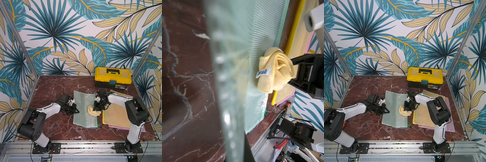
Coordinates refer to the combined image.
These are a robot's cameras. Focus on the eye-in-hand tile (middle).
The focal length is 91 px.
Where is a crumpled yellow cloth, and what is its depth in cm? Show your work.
Location: (275, 71)
Edge pixels: (259, 59), (285, 85)
Size in the image = √((285 - 259)² + (85 - 59)²) = 37 px
True size ≈ 6.5 cm
Distance from the camera = focal length × true size / size in the image = 91 × 6.5 / 37 = 16.0 cm
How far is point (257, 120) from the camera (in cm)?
25.5
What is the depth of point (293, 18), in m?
0.232
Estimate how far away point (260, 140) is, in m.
0.342
